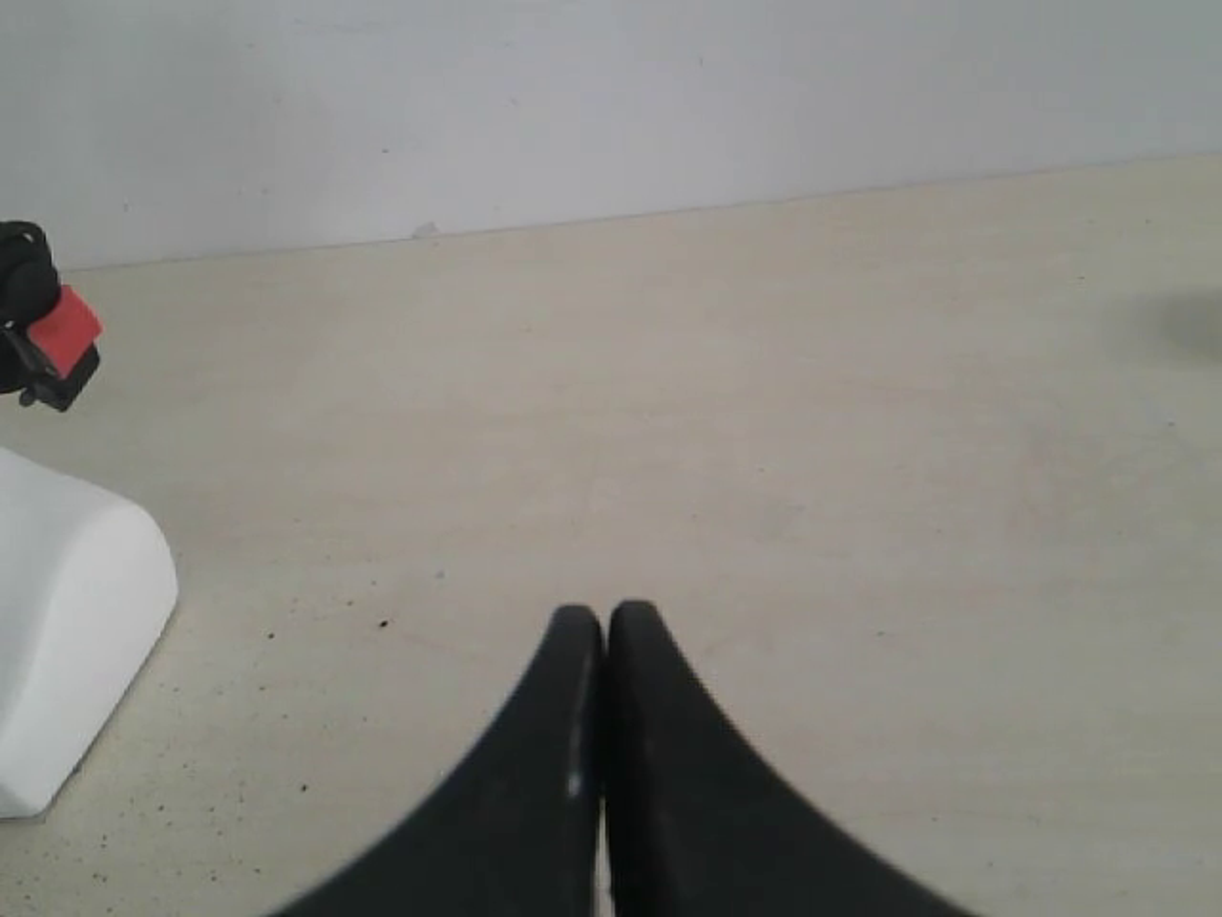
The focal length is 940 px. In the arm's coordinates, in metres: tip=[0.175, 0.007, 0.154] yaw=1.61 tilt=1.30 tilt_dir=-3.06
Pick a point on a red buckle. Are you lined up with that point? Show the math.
Red buckle: at (65, 333)
Spot straight below the gripper: below the picture
Gap right in the picture ≈ -0.189 m
Gap up in the picture ≈ 0.199 m
Picture right, in the arm's axes = (cos(yaw), sin(yaw)) = (cos(1.61), sin(1.61)) = (-0.039, 0.999)
Picture up, in the arm's axes = (-sin(yaw), cos(yaw)) = (-0.999, -0.039)
Move = gap right × picture right + gap up × picture up = -0.189 × (-0.039, 0.999) + 0.199 × (-0.999, -0.039) = (-0.191, -0.197) m
Goal = tip + move = (0.175, 0.007) + (-0.191, -0.197) = (-0.016, -0.190) m
Distance to move = √((-0.191)² + (-0.197)²) = 0.274 m
Lined up (within 0.02 m)? 0.274 ≥ 0.02, so no
